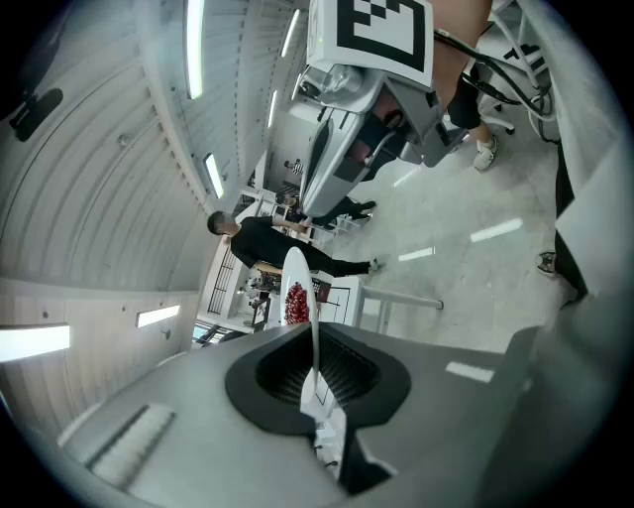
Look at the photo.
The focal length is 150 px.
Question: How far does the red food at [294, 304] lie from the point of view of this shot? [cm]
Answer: 14.6 cm.

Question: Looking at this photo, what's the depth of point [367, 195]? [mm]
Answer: 2202 mm.

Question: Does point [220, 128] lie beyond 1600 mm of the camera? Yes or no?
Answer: Yes.

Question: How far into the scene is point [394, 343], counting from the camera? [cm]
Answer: 6.7 cm.

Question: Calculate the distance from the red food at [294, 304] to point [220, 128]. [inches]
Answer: 148.9 in.

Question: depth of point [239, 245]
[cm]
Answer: 130.2 cm.

